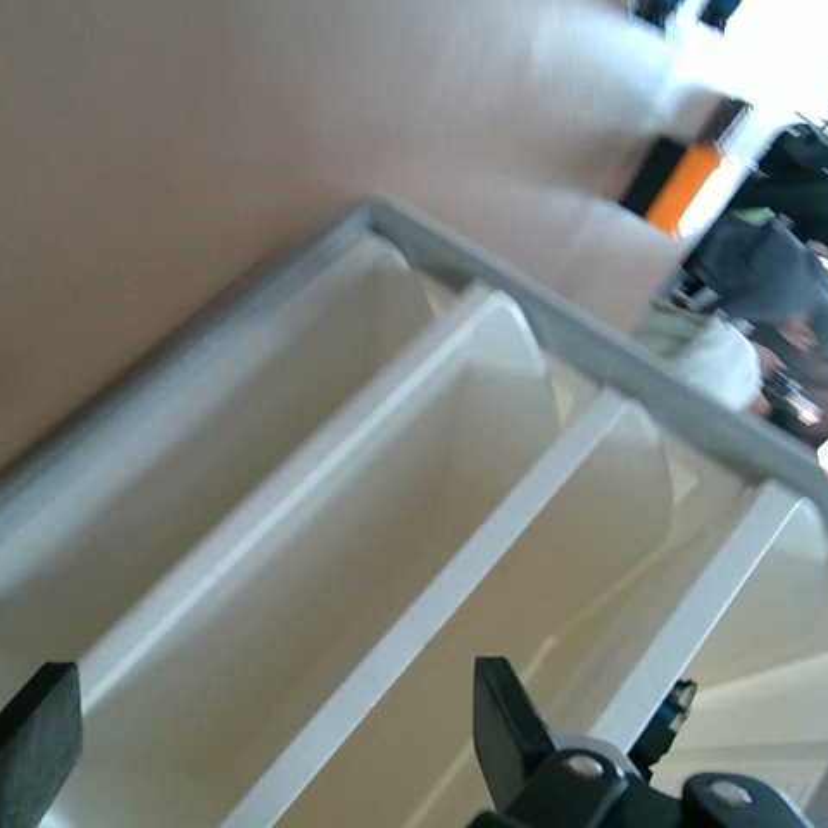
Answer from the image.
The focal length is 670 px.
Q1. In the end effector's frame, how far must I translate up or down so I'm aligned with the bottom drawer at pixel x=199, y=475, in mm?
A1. Up: 27 millimeters.

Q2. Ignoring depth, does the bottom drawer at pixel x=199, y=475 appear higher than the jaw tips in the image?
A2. Yes.

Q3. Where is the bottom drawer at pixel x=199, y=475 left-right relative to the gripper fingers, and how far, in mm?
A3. Left: 44 millimeters.

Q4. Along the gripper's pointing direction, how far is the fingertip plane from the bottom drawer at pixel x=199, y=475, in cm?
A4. About 13.1 centimeters.

